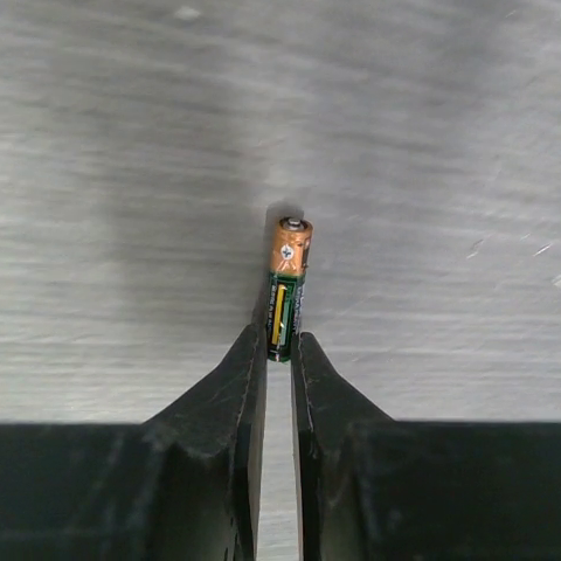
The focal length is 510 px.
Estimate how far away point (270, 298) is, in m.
0.14
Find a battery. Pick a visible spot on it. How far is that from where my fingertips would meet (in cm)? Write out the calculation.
Where the fingertips would meet: pixel (278, 339), depth: about 14.9 cm
Battery: pixel (295, 230), depth: about 13.4 cm
Forward = object depth - fingertip depth = 13.4 - 14.9 = -1.5 cm
Right of the fingertips: about 0.5 cm
Down from the fingertips: about -3.0 cm
Distance = sqrt(forward^2 + right^2 + down^2) = sqrt((-1.5)^2 + 0.5^2 + (-3.0)^2) = 3.4 cm
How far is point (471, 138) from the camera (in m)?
0.14
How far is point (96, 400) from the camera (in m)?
0.15
